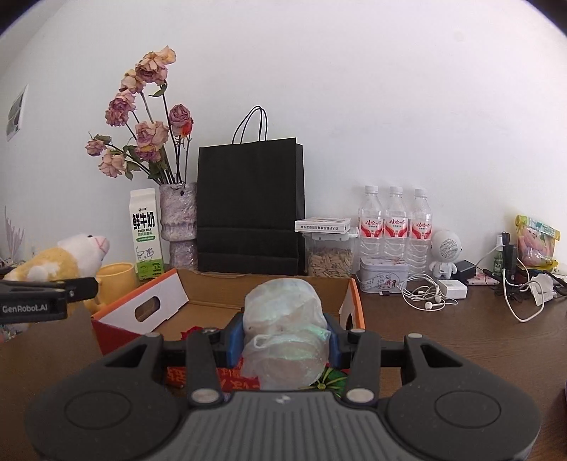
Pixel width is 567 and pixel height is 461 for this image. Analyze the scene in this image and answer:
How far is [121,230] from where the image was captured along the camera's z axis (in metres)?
0.82

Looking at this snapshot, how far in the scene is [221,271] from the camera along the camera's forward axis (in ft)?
2.08

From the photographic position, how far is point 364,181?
0.61 m

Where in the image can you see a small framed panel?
(16, 114)

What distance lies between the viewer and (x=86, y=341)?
325mm

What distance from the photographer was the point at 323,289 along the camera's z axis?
43.2cm

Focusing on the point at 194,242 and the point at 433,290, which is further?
the point at 194,242

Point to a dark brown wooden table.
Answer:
(443, 340)

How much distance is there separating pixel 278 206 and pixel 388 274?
10.88 inches

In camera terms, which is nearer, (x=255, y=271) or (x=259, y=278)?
(x=259, y=278)

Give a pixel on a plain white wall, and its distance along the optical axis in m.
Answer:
[354,89], 0.562 m

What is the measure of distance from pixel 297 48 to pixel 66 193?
111.1 cm

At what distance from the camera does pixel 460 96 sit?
49.3cm

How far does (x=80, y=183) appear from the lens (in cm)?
83.5

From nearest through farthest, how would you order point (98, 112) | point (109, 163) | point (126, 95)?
point (126, 95) → point (109, 163) → point (98, 112)

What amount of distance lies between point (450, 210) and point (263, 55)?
2.165 ft

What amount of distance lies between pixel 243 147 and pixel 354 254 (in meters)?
0.36

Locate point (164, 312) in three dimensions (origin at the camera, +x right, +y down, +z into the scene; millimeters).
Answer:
(-205, 97, 412)

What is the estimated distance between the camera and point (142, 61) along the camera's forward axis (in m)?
0.35

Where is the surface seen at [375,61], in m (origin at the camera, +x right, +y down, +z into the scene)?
(0.242, -0.515, 0.526)
